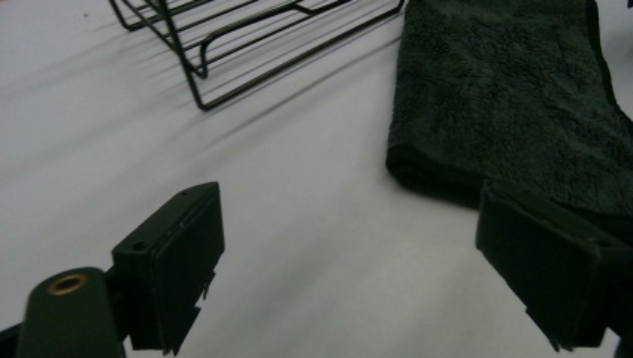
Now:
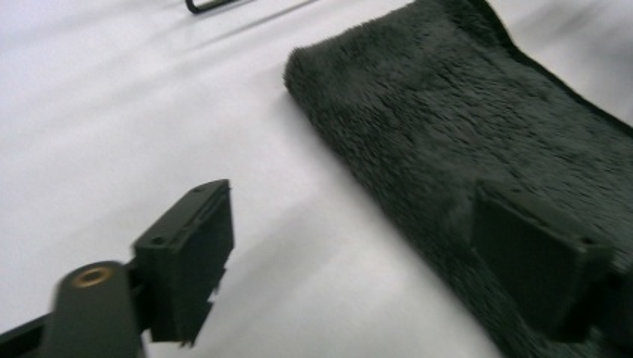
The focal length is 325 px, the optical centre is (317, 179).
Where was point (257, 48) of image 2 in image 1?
[266, 139]
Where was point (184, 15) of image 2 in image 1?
[195, 113]
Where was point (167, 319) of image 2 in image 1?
on the gripper
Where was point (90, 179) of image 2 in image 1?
hidden
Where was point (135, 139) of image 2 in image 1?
hidden
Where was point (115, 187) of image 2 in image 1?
hidden
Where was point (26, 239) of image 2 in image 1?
out of view
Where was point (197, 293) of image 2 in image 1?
on the gripper
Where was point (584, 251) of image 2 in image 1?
on the gripper
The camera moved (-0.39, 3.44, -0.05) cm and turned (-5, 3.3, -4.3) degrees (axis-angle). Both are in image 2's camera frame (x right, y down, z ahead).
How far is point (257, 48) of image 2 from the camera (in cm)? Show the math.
Same point in image 1: (266, 139)
Lens distortion: small
Without the rotation = (266, 139) rotated by (5, -3.3, 4.3) degrees = (250, 105)
Shift in y = 105 - 48 = 57 px
Pixels from centre = 105 - 179 = -74 px
Depth = (focal length * move down - pixels from centre * move ahead) / shift = (325 * 3.44 - (-74) * (-0.05)) / 57 = (1118 - 3.7) / 57 = 1114.3 / 57 = 19.5 cm
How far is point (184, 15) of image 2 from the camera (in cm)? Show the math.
Same point in image 1: (195, 113)
Lens distortion: small
Without the rotation = (195, 113) rotated by (5, -3.3, 4.3) degrees = (177, 71)
Shift in y = 71 - 15 = 56 px
Pixels from centre = 71 - 179 = -108 px
Depth = (focal length * move down - pixels from centre * move ahead) / shift = (325 * 3.44 - (-108) * (-0.05)) / 56 = (1118 - 5.4) / 56 = 1112.6 / 56 = 19.9 cm
